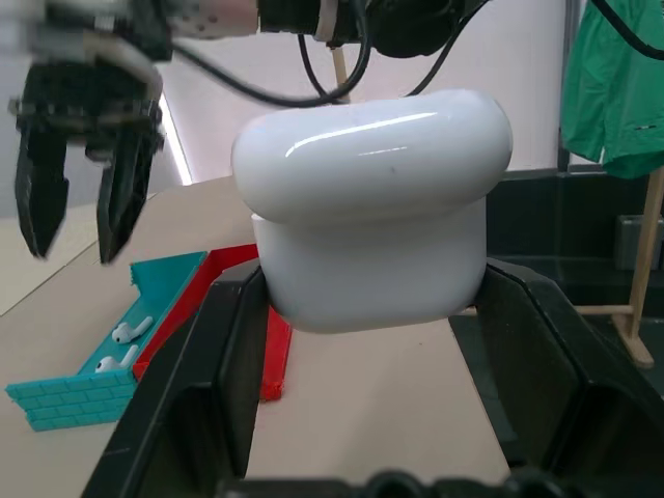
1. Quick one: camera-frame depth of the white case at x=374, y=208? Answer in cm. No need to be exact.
By my estimate, the white case at x=374, y=208 is 7cm from the camera.
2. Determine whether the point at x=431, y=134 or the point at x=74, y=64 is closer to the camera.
Between the point at x=74, y=64 and the point at x=431, y=134, the nearer to the camera turns out to be the point at x=431, y=134.
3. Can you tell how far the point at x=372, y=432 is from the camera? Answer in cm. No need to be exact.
From the viewpoint of this photo, the point at x=372, y=432 is 19cm away.
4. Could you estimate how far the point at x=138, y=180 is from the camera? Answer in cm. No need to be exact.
The z-distance from the camera to the point at x=138, y=180 is 22cm.
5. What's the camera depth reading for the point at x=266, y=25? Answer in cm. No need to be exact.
By my estimate, the point at x=266, y=25 is 27cm from the camera.
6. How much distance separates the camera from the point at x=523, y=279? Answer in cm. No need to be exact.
The distance from the camera to the point at x=523, y=279 is 8cm.
